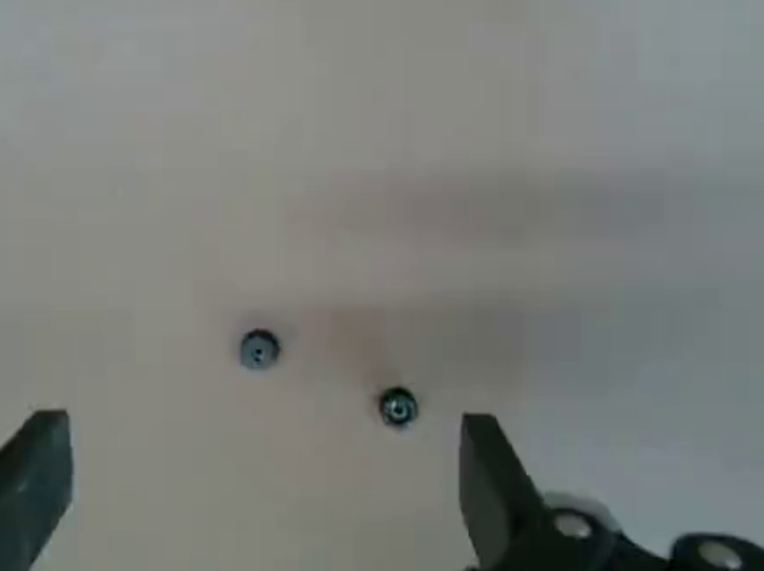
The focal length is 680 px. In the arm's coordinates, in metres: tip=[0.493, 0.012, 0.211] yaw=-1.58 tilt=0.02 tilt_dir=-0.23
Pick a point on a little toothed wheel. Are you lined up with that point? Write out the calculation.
Little toothed wheel: at (257, 344)
Going straight down, the gripper lands at: (295, 253)
Error right in the image: about -0.021 m
Error up in the image: about -0.050 m
Image right, in the arm's axes = (cos(yaw), sin(yaw)) = (cos(-1.58), sin(-1.58)) = (-0.009, -1.000)
Image up, in the arm's axes = (-sin(yaw), cos(yaw)) = (1.000, -0.009)
Move = error right * image right + error up * image up = -0.021 * (-0.009, -1.000) + (-0.050) * (1.000, -0.009) = (-0.050, 0.021) m
New position = tip + move = (0.493, 0.012) + (-0.050, 0.021) = (0.443, 0.033) m
Length of the move = sqrt((-0.050)^2 + 0.021^2) = 0.054 m
Lined up (within 0.02 m)? 0.054 >= 0.02, so no
